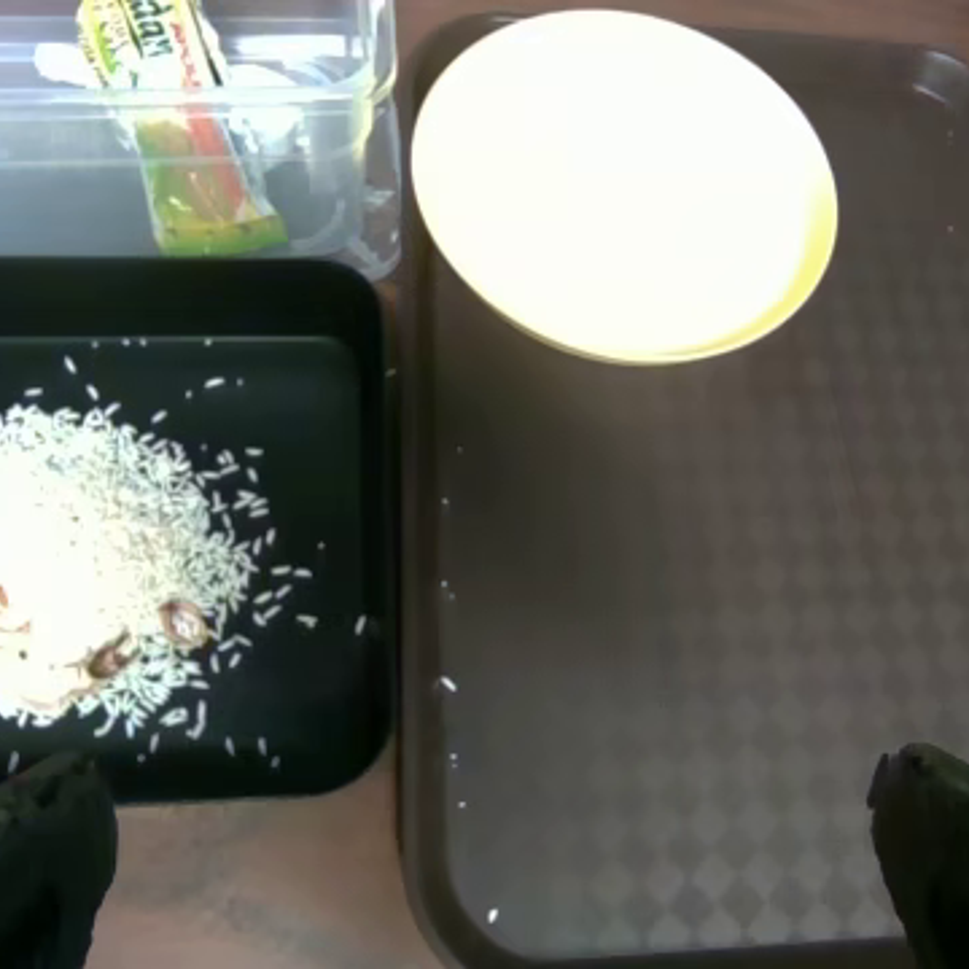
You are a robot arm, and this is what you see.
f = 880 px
1. How far off is the brown tray near (784,555) from the hand's fingertips in centimetres? Leave out the unit.
27.3
2. Shift needed to aim at the snack wrapper near (149,41), excluding any forward motion in centimetres? Leave out the unit. Use signs: + is right and down.
(-12.5, -7.9)
3. Moving forward 20 centimetres along where it's aimed, does the hand stay short of the snack wrapper near (149,41)? Reply YES or NO.
YES
